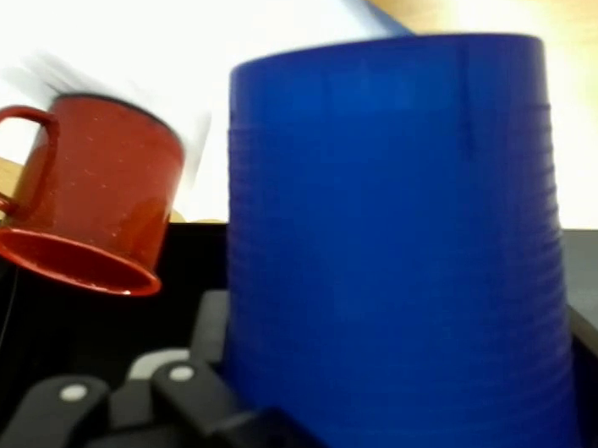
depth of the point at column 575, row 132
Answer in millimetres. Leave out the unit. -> 271
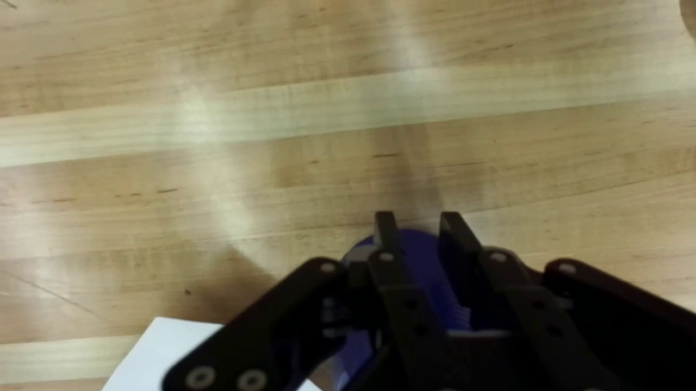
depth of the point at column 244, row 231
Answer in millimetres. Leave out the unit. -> 218
